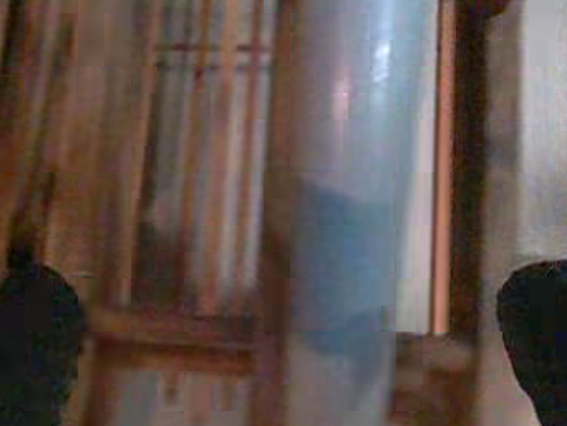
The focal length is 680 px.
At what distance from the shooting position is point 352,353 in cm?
11.7

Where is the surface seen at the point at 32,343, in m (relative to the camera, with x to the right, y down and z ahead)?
(-0.031, 0.016, 0.082)

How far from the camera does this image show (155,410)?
58.2cm

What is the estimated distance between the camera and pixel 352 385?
0.118 m

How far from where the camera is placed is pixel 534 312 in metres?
0.093

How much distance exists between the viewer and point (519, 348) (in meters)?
0.096

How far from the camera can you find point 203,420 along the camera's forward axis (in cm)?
58.0

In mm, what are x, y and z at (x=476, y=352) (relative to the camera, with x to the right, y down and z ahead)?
(40, 29, 145)

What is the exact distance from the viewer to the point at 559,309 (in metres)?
0.089

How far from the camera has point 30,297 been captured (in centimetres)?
8.8

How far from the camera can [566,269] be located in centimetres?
9.5
